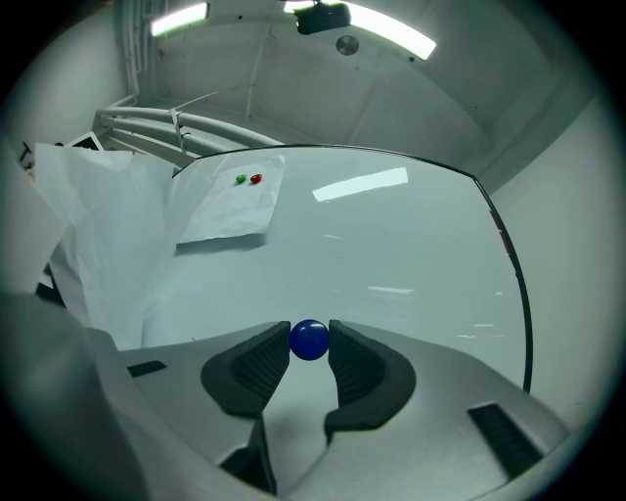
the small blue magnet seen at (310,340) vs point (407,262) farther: point (407,262)
